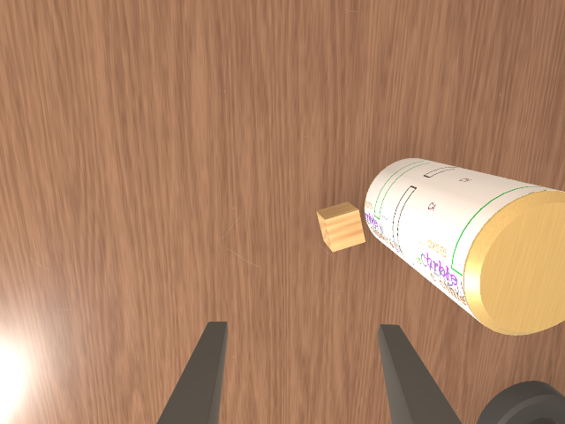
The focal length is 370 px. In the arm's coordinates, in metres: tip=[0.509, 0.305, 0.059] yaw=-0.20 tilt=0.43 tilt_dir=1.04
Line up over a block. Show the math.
Block: pixel (341, 226)
Spot straight below the gripper: (265, 225)
Gap right in the image: about 0.048 m
Gap up in the image: about 0.006 m
Image right, in the arm's axes = (cos(yaw), sin(yaw)) = (cos(-0.20), sin(-0.20)) = (0.980, -0.199)
Image up, in the arm's axes = (-sin(yaw), cos(yaw)) = (0.199, 0.980)
Move = gap right * image right + gap up * image up = 0.048 * (0.980, -0.199) + 0.006 * (0.199, 0.980) = (0.048, -0.004) m
Target = tip + move = (0.509, 0.305) + (0.048, -0.004) = (0.557, 0.301) m
Distance to move = sqrt(0.048^2 + (-0.004)^2) = 0.048 m
Already lined up (within 0.02 m)? 0.048 >= 0.02, so no
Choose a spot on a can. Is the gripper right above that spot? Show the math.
Can: pixel (476, 239)
Spot straight below the gripper: (265, 225)
Gap right in the image: about 0.073 m
Gap up in the image: about 0.028 m, ignoring height (the point only appears below the landing spot because of the viewpoint)
Image right, in the arm's axes = (cos(yaw), sin(yaw)) = (cos(-0.20), sin(-0.20)) = (0.980, -0.199)
Image up, in the arm's axes = (-sin(yaw), cos(yaw)) = (0.199, 0.980)
Move = gap right * image right + gap up * image up = 0.073 * (0.980, -0.199) + 0.028 * (0.199, 0.980) = (0.077, 0.013) m
Target = tip + move = (0.509, 0.305) + (0.077, 0.013) = (0.586, 0.318) m
Distance to move = sqrt(0.077^2 + 0.013^2) = 0.078 m
Lined up (within 0.02 m)? 0.078 >= 0.02, so no
